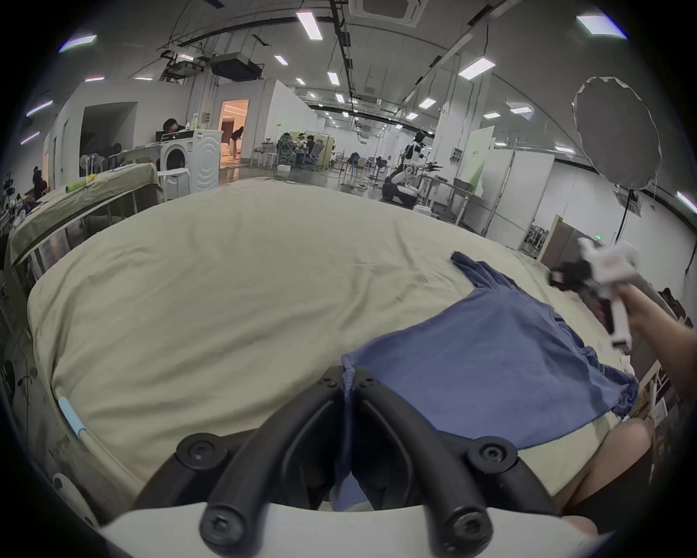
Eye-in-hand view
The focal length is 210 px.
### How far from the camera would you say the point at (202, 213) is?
approximately 43.7 centimetres

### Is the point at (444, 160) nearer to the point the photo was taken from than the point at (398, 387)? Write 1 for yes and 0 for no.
0

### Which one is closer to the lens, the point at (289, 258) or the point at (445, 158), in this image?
the point at (289, 258)

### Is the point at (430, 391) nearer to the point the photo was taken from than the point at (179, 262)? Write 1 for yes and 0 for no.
1

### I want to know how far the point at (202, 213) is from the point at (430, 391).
approximately 60.1 centimetres

